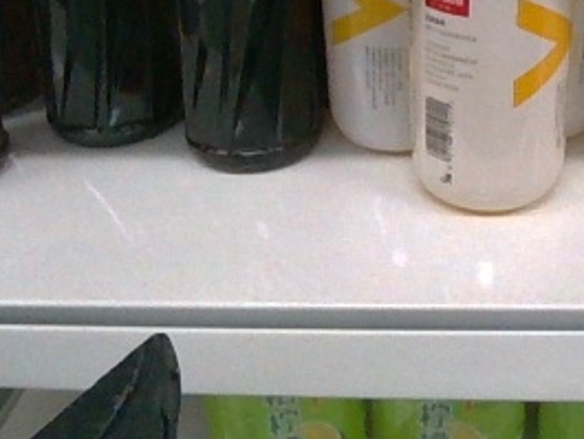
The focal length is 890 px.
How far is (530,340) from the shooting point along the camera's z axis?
1.002 feet

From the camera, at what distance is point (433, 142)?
34.7 cm

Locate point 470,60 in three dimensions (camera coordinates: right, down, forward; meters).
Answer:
(0.065, -0.058, 0.316)

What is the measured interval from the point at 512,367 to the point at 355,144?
0.147 meters

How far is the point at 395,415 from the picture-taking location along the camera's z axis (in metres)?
0.533

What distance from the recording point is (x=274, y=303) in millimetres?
328

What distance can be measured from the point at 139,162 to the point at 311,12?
10.8 cm

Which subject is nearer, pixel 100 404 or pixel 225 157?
pixel 100 404

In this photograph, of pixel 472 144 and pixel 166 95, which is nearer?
pixel 472 144

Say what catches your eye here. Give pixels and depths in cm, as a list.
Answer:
- glossy white shelf [466,250]: 34.0 cm

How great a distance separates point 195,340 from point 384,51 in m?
0.142

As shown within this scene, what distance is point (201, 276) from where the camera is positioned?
347 millimetres

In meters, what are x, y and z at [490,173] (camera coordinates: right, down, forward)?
(0.078, -0.018, 0.342)

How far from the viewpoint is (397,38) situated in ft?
1.204

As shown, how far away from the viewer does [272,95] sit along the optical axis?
1.266 feet

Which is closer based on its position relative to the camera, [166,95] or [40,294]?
[40,294]

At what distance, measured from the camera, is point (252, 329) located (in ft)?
1.076

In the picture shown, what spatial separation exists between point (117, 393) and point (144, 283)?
10.17 inches
